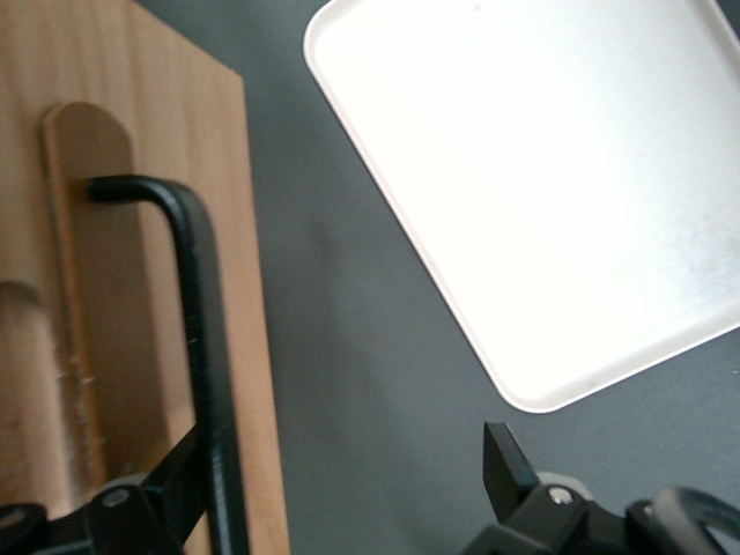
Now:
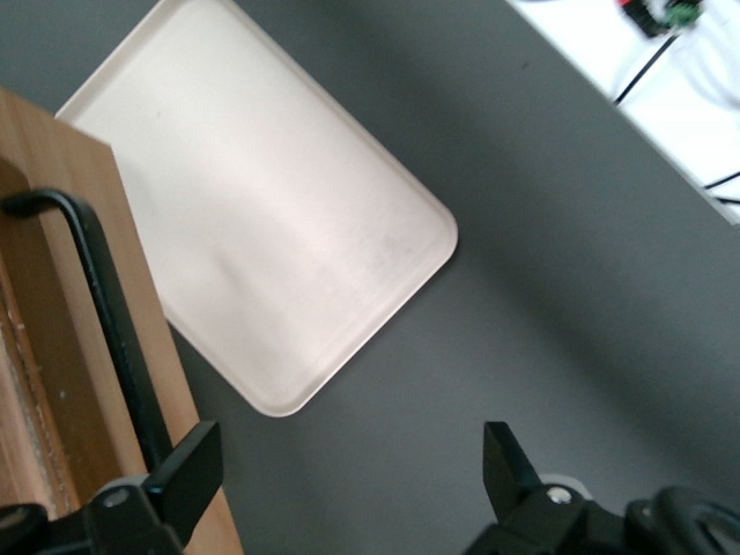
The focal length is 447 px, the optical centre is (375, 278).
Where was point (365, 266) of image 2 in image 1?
[690, 266]
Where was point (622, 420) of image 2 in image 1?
out of view
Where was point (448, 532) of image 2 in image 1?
out of view
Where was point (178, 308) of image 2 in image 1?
[440, 260]
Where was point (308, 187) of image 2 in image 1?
[645, 151]
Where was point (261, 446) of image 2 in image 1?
hidden
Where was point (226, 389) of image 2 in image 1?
[471, 364]
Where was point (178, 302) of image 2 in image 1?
[442, 253]
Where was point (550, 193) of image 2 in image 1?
out of view
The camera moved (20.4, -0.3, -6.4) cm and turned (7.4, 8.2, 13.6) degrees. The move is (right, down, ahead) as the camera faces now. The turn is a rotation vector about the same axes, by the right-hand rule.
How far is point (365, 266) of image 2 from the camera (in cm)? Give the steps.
In image 1: (690, 266)
Lens distortion: small
Without the rotation = (690, 266) rotated by (-7.4, -8.2, -13.6) degrees = (598, 262)
Disparity in x = 598 - 365 = 233 px
Pixels from centre = 598 - 375 = 223 px
Depth = (focal length * move right - pixels from centre * move ahead) / disparity = (447 * 20.4 - 223 * (-6.4)) / 233 = (9118.8 - (-1427.2)) / 233 = 10546 / 233 = 45.3 cm
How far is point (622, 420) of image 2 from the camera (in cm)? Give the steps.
In image 1: out of view, so can't triangulate
Depth ≈ 43.7 cm
